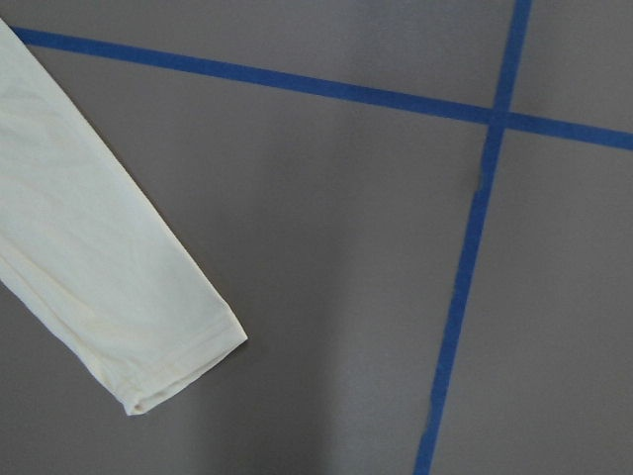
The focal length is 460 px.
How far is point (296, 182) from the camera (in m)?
0.293
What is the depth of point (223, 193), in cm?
29.8
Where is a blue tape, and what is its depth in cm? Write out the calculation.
Location: (401, 101)
Opposite edges: (16, 34), (488, 116)
Apparent span = √((488 − 16)² + (116 − 34)²) = 479 px
Actual span ≈ 31.2 cm
Depth = focal length × actual span ÷ apparent span = 460 × 31.2 ÷ 479 = 30.0 cm
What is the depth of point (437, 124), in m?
0.282
